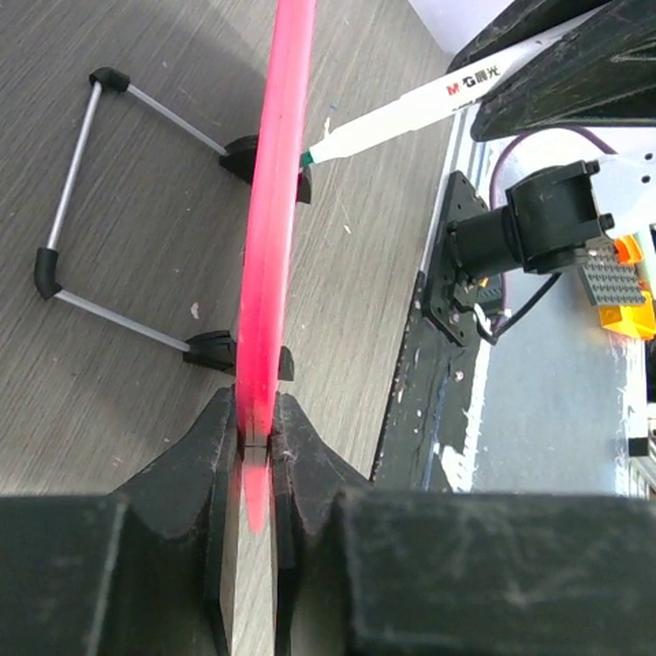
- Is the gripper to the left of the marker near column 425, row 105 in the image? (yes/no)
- yes
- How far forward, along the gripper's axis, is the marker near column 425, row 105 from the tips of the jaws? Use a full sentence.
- The approach depth from the fingertips to the marker near column 425, row 105 is about 0.065 metres.
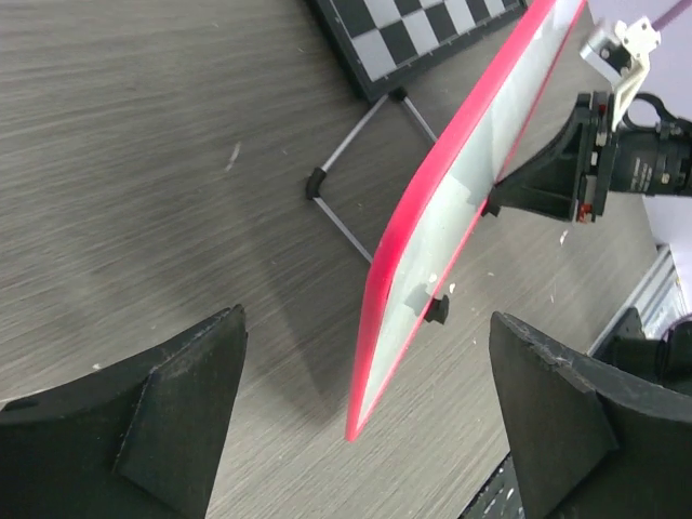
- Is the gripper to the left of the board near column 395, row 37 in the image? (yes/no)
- yes
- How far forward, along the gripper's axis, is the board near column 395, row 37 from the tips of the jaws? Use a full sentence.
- The approach depth from the fingertips to the board near column 395, row 37 is about 0.339 metres.
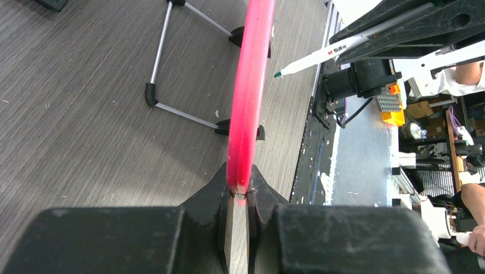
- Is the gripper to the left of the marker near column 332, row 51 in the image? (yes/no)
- yes
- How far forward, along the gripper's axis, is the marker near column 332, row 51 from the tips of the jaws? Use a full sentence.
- The approach depth from the fingertips to the marker near column 332, row 51 is about 0.096 metres.
